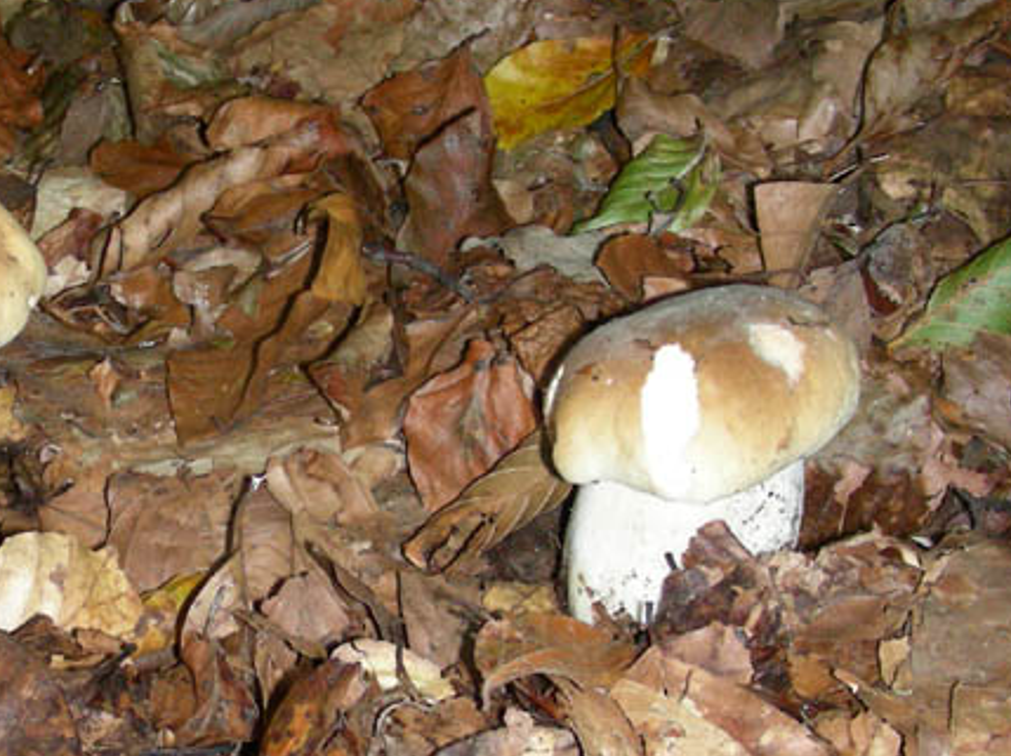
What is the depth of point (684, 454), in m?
0.485
